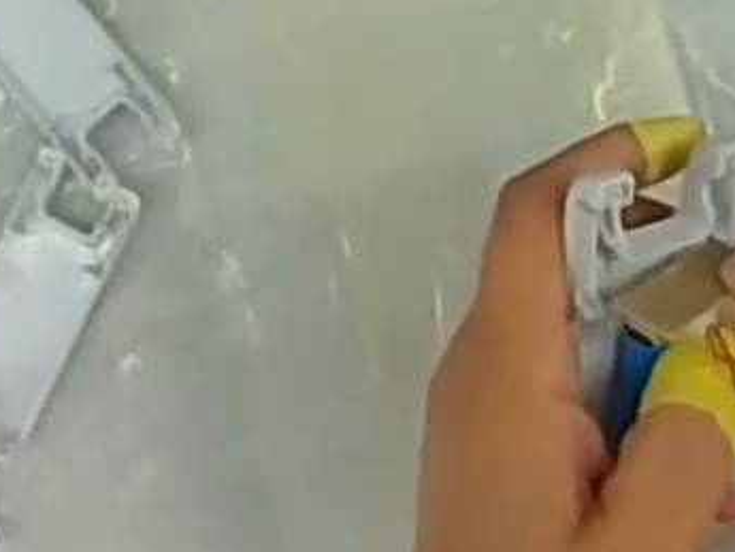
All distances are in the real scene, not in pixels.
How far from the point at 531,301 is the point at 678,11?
0.244m

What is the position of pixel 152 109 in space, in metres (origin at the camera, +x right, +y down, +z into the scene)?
(-0.072, -0.056, 0.525)

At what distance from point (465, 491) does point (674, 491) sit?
45 mm

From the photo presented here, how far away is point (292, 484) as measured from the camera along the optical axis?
53.2 cm

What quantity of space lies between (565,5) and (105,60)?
0.157m

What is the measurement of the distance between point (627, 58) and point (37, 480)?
0.829 ft

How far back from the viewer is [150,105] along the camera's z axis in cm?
52.4

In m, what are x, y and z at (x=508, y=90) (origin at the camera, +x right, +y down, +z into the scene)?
(0.047, -0.062, 0.519)

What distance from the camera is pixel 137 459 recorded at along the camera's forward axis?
1.774 ft

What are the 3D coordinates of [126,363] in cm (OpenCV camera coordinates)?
(-8.4, 3.1, 53.7)

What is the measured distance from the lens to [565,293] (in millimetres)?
313

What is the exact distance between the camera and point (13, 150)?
0.539 metres

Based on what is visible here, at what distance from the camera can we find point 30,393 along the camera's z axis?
1.771ft

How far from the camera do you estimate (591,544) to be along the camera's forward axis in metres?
0.303

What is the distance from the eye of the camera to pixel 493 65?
517 mm

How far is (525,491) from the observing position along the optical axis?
0.308 m

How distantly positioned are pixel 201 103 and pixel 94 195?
0.048m

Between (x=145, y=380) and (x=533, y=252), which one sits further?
(x=145, y=380)

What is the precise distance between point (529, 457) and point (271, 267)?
0.236 meters
